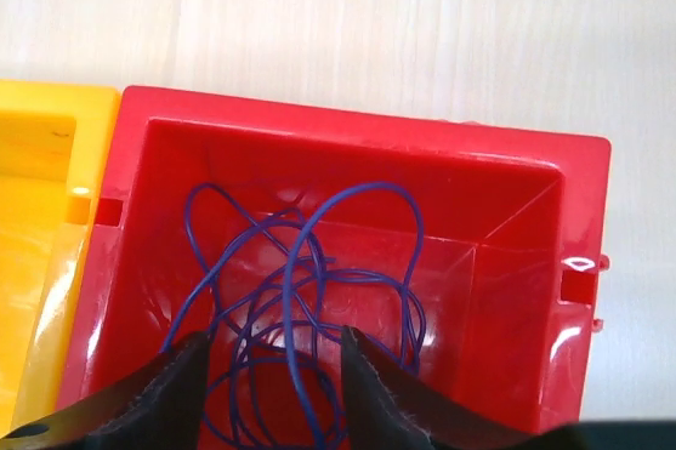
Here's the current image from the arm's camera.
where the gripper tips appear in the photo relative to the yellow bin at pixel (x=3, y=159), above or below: below
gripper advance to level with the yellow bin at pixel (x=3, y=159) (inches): 2.8
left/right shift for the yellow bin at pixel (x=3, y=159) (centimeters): left: 10.5
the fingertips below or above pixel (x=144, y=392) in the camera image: above
